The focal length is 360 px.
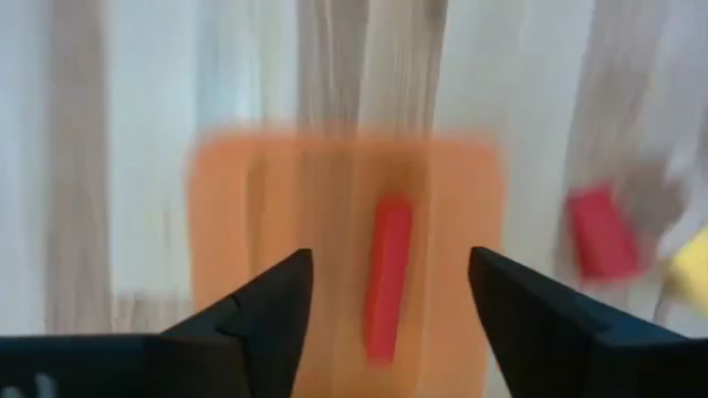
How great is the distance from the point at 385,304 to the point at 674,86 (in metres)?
0.228

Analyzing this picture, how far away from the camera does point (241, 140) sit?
20.0 centimetres

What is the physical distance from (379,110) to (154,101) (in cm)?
12.3

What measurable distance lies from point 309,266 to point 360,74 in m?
0.138

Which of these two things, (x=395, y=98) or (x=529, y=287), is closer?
(x=529, y=287)

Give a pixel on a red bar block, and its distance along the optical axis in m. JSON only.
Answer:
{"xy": [386, 275], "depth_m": 0.205}

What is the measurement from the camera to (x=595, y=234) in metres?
0.218

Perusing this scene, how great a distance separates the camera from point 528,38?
0.209 m

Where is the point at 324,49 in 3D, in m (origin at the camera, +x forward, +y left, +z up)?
(0.197, 0.018, 0.085)

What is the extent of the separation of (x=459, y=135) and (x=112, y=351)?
20.5cm

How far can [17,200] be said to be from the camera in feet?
0.627

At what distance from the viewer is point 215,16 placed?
0.618 ft

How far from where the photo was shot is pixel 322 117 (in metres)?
0.203

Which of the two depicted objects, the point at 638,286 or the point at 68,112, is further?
the point at 638,286

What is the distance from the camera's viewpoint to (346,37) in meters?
0.198

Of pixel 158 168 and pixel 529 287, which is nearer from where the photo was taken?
pixel 529 287

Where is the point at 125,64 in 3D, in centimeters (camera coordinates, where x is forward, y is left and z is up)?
(18.7, 12.2, 7.3)

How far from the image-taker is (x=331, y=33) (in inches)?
7.73
